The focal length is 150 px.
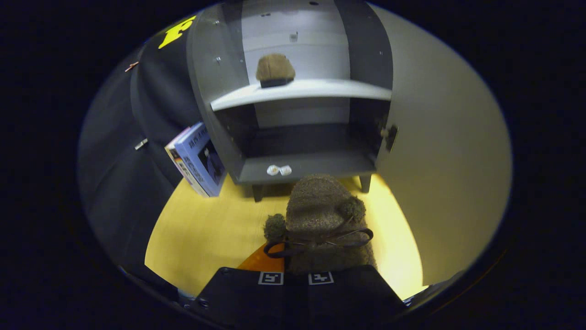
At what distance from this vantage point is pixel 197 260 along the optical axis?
26.7 cm

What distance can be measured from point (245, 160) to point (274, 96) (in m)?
0.227

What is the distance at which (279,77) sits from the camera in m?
0.244

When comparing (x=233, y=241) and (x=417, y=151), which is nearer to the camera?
(x=417, y=151)

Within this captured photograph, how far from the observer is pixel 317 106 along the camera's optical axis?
1.684ft

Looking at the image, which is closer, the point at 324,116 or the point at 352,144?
the point at 352,144

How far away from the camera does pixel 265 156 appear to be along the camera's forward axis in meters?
0.402

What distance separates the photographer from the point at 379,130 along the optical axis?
0.305m

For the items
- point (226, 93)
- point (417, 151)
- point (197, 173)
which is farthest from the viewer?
point (197, 173)

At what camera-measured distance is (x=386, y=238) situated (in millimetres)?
290

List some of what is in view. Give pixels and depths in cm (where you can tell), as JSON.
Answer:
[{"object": "brown fuzzy shoe", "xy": [320, 215]}, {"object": "yellow floor", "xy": [206, 233], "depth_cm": 34.1}, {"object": "grey shoe cabinet", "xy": [215, 82], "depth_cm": 22.8}, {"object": "dark latch", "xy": [390, 136], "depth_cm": 24.8}]

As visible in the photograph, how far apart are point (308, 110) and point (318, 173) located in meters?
0.331

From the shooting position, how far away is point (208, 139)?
0.446 metres

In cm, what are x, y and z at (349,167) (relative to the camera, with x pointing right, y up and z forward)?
(12.7, 1.1, 34.2)

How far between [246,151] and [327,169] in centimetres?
23.4

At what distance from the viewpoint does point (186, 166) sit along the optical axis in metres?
0.354

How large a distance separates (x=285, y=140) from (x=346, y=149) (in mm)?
189

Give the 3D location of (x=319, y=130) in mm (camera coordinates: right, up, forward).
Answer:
(81, 163, 506)
